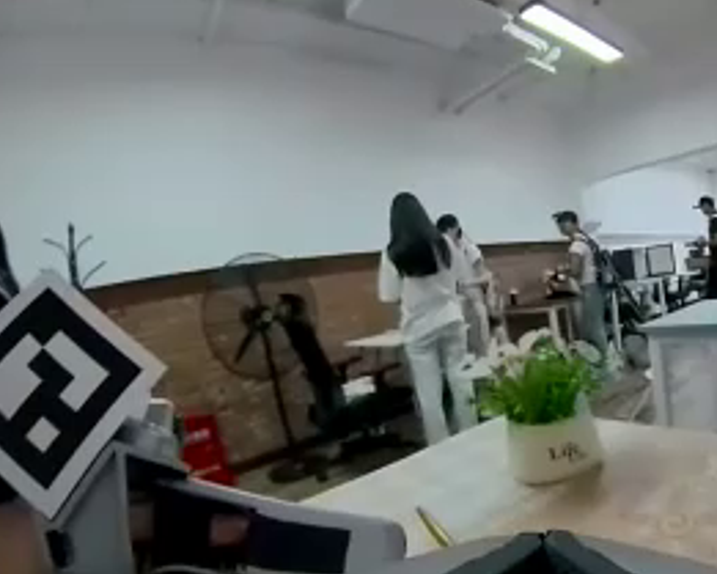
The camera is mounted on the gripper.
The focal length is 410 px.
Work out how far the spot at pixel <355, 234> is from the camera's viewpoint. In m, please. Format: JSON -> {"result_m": 3.08}
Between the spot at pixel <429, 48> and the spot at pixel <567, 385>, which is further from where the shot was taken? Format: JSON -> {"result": "spot at pixel <429, 48>"}
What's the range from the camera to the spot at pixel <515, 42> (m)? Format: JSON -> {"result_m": 2.77}
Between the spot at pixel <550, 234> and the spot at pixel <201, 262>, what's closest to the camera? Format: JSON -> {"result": "spot at pixel <201, 262>"}
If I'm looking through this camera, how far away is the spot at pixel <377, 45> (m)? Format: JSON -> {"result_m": 2.97}
